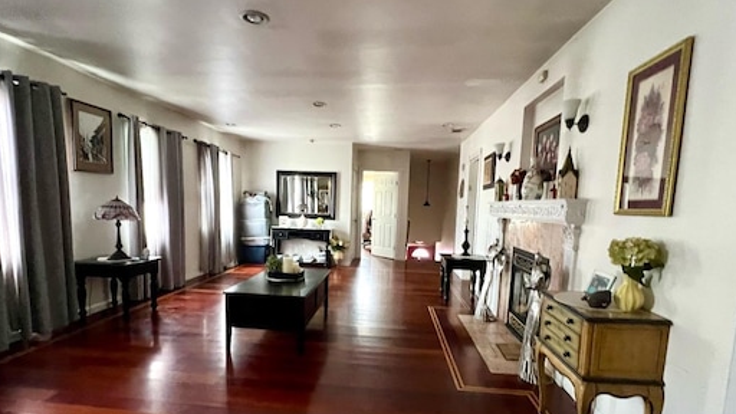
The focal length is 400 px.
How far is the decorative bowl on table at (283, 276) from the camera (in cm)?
380.1
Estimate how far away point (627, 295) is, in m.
1.933
